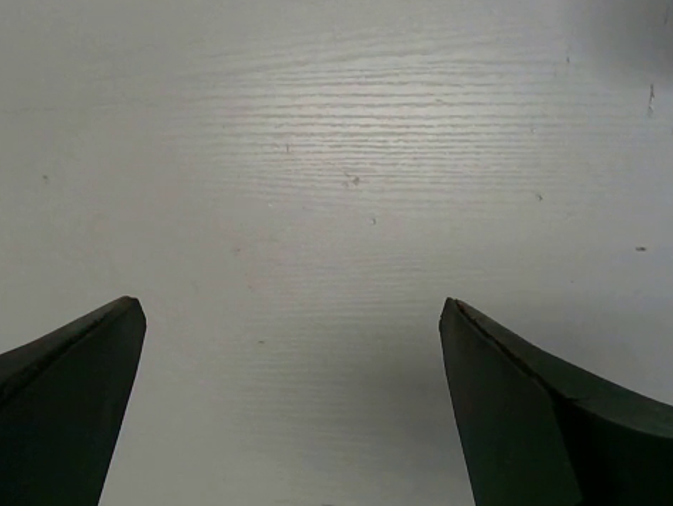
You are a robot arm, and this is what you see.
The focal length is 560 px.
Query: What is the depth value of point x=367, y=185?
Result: 11.4 in
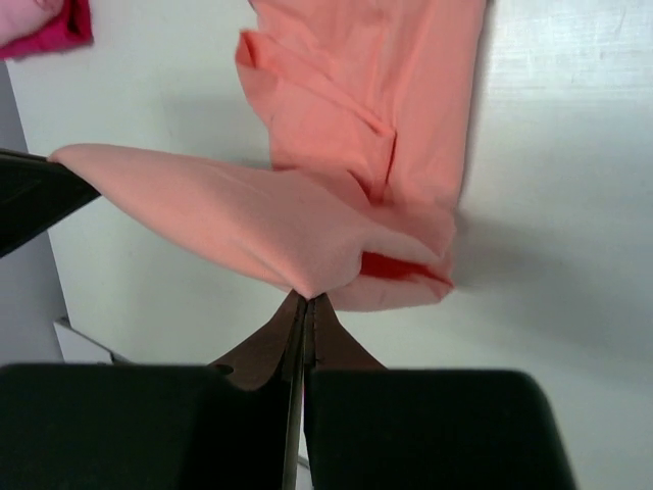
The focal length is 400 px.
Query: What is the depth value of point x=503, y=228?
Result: 11.4 in
